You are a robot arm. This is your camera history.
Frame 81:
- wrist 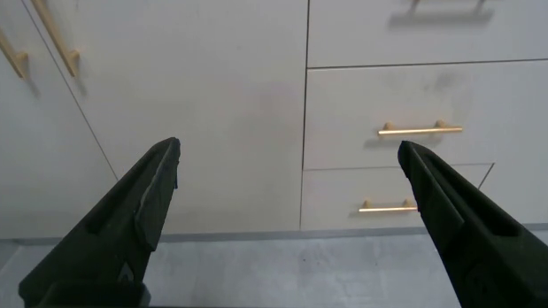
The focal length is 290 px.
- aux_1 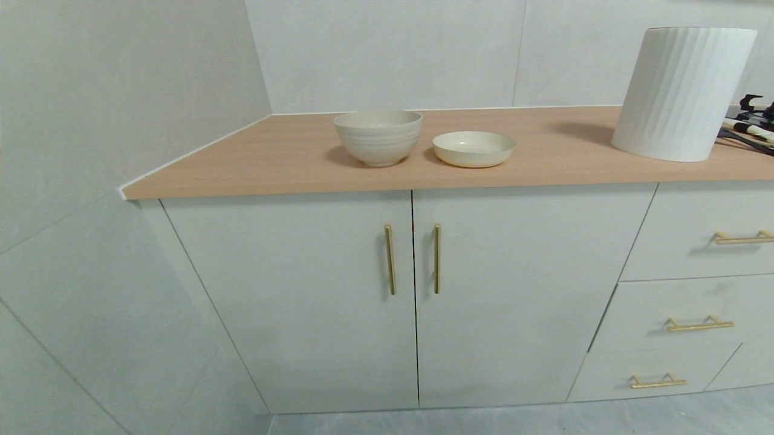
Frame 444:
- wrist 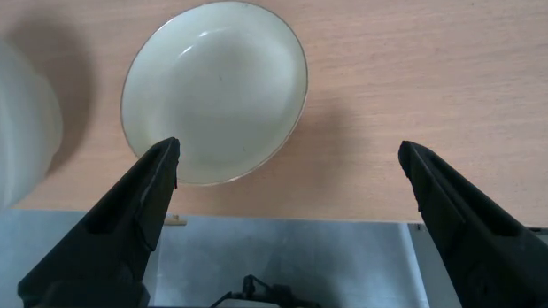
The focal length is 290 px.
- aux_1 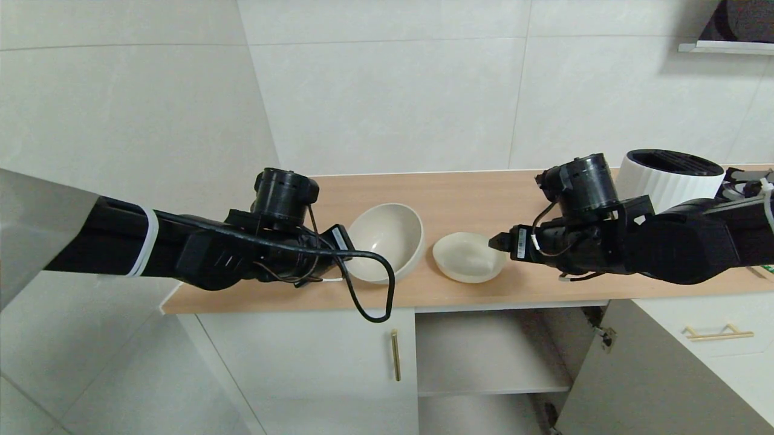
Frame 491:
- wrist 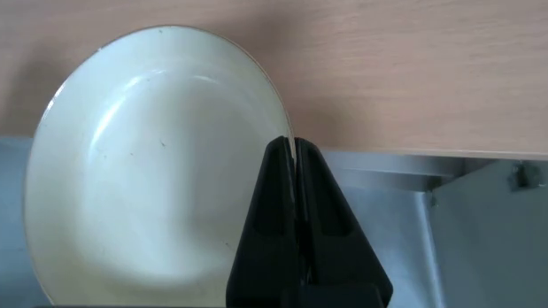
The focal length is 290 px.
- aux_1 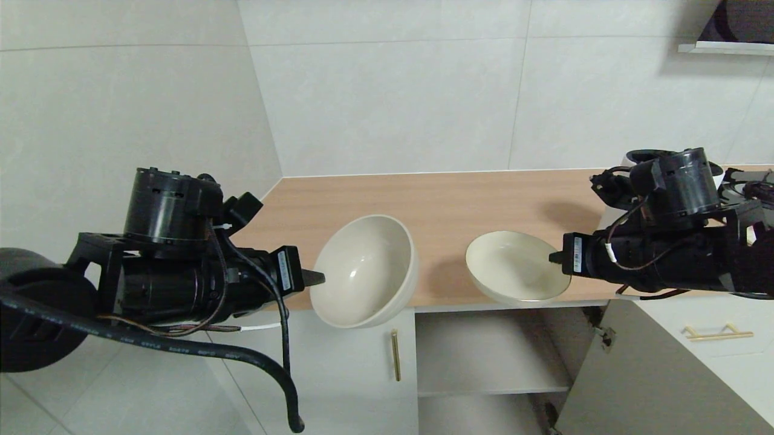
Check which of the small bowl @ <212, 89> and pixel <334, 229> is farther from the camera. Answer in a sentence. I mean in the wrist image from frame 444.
Of the small bowl @ <212, 89> and pixel <334, 229>, the more remote from the camera is pixel <334, 229>.
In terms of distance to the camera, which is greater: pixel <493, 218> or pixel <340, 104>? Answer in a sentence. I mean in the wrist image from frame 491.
Of pixel <493, 218> and pixel <340, 104>, the more remote from the camera is pixel <493, 218>.
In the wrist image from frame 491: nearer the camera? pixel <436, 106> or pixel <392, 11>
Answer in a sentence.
For pixel <436, 106> versus pixel <392, 11>, closer to the camera is pixel <436, 106>.
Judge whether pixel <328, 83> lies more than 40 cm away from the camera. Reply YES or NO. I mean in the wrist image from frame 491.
NO
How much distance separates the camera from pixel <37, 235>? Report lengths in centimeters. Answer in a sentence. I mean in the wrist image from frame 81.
Pixel <37, 235> lies at roughly 65.5 cm from the camera.
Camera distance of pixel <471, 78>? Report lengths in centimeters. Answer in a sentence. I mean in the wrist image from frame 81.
The camera sees pixel <471, 78> at a depth of 42.3 cm.
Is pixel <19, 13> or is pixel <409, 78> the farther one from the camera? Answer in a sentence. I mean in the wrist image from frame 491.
Of pixel <19, 13> and pixel <409, 78>, the more distant from the viewpoint is pixel <19, 13>.
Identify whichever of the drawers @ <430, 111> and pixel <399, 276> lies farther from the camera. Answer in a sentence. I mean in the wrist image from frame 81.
Of the pair the drawers @ <430, 111> and pixel <399, 276>, the one farther out is pixel <399, 276>.
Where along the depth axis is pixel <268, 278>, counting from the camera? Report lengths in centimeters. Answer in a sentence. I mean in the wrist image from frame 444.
The camera sees pixel <268, 278> at a depth of 88.9 cm.
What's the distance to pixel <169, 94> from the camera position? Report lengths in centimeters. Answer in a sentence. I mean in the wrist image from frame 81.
Pixel <169, 94> has a depth from the camera of 42.9 cm.
